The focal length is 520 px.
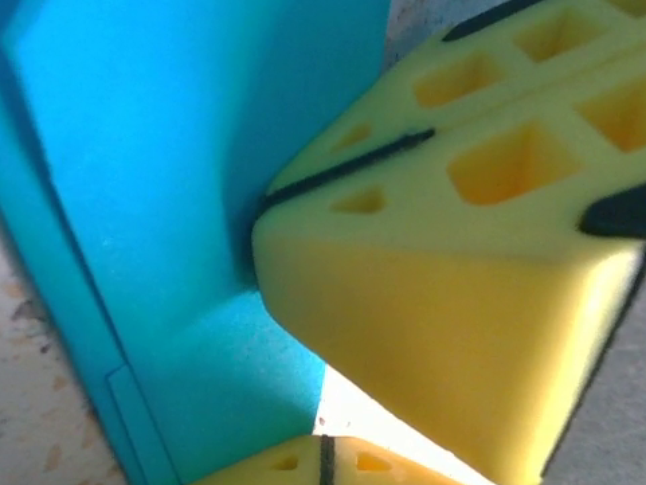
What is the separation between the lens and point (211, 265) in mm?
62

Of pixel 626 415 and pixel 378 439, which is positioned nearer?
pixel 626 415

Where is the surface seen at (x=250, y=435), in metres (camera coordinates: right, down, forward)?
(-0.011, 0.029, 0.075)

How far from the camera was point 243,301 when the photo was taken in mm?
67

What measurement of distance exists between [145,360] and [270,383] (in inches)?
0.88

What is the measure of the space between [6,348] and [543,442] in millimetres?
53

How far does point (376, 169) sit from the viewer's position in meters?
0.06

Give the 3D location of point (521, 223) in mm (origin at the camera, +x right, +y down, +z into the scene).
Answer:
(16, -1, 42)

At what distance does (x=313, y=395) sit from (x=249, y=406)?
0.56 inches

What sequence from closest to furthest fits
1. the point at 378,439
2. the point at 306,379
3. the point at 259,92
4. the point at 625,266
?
the point at 625,266, the point at 259,92, the point at 306,379, the point at 378,439

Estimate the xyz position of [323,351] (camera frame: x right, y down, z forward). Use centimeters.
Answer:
(0.0, 1.3, 6.3)

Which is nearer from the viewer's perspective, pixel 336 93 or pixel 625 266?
pixel 625 266

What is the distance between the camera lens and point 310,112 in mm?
67

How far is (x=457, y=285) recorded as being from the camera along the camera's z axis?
0.146 ft

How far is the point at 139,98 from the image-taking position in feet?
0.16

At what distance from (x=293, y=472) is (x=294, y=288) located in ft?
0.10

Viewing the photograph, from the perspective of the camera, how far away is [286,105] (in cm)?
6.4

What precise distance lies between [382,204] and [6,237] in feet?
0.12

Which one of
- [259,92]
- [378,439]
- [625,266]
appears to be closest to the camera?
[625,266]

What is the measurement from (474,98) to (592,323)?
0.097 ft

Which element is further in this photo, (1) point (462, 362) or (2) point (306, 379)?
(2) point (306, 379)

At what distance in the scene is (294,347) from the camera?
78 millimetres

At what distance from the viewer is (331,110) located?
0.07 metres
